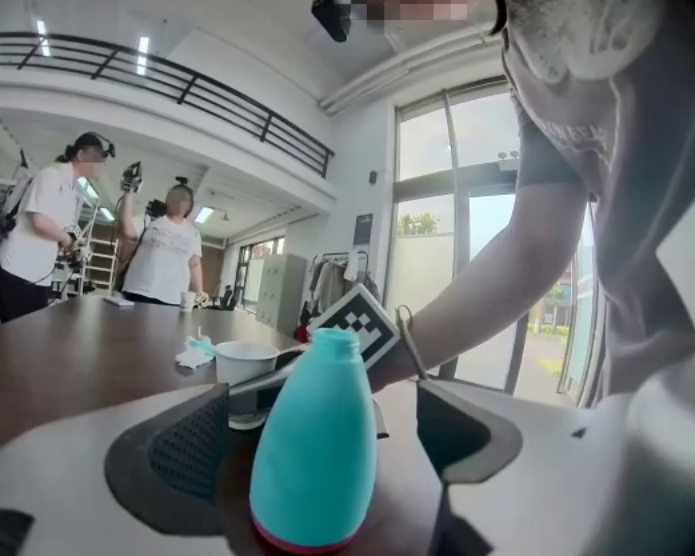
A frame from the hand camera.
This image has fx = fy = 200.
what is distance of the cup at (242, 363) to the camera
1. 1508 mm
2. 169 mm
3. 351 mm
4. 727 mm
2
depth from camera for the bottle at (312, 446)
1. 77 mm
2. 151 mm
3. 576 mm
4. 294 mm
1
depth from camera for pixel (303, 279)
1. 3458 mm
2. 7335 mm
1
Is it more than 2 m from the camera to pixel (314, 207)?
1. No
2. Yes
2
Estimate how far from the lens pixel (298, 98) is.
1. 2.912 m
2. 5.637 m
1
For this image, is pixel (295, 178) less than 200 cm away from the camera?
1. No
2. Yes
1
